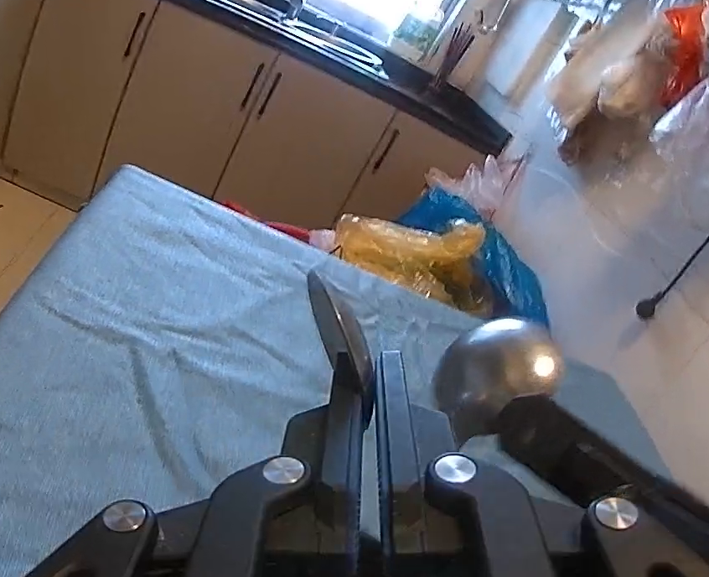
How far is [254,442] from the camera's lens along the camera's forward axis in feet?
1.02

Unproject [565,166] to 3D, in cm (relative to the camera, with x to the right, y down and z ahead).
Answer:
(50.8, -28.6, 114.1)

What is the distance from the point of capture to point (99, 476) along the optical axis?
234 mm

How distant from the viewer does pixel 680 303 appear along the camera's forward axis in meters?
0.72

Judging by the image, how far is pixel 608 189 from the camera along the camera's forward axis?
97.7 cm

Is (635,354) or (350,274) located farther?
(635,354)

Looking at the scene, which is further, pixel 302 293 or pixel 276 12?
pixel 276 12

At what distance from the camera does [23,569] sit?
0.557 feet

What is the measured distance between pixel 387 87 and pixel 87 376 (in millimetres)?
1250

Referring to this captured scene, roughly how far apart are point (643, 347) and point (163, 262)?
0.75 metres

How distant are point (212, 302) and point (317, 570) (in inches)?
13.43

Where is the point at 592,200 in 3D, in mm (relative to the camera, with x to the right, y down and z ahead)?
(515, -181, 1016)

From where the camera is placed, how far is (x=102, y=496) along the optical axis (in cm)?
22.5

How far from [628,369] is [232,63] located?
119.4 cm

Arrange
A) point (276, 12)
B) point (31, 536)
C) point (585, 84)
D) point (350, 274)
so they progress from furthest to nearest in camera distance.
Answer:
point (276, 12) > point (585, 84) > point (350, 274) > point (31, 536)

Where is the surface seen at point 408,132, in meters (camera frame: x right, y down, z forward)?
(0.153, -0.442, 1.410)

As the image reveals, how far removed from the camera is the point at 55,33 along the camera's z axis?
1.15 metres

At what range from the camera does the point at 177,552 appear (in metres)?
0.07

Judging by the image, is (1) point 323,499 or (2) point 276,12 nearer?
(1) point 323,499

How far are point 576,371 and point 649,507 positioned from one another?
595 millimetres

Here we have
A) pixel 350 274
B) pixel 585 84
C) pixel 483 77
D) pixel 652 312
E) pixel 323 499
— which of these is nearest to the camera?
pixel 323 499

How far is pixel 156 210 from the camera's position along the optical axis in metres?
0.45

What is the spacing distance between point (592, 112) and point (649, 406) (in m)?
0.63
